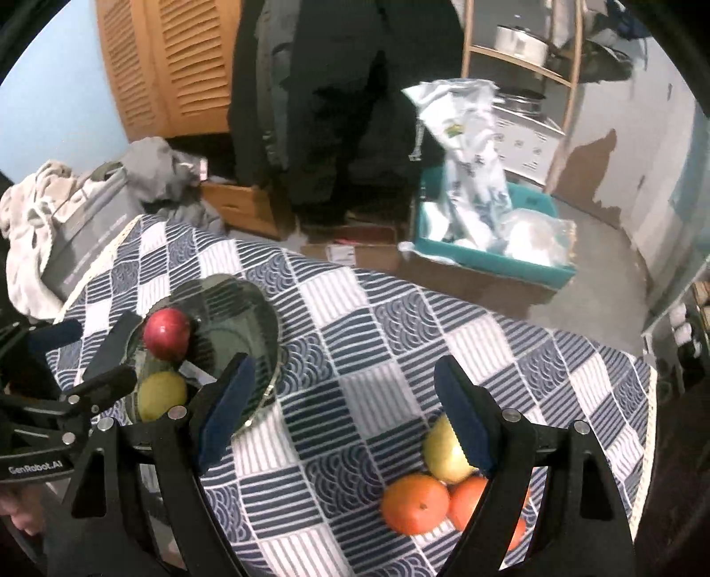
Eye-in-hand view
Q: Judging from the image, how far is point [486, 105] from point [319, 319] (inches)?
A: about 21.2 inches
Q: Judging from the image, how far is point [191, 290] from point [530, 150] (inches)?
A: about 31.6 inches
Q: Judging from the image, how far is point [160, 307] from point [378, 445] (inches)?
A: about 14.3 inches
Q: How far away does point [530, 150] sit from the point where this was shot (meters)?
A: about 0.508 meters
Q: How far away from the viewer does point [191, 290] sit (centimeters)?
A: about 39.1 centimeters
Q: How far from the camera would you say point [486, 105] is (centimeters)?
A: about 42.1 centimeters
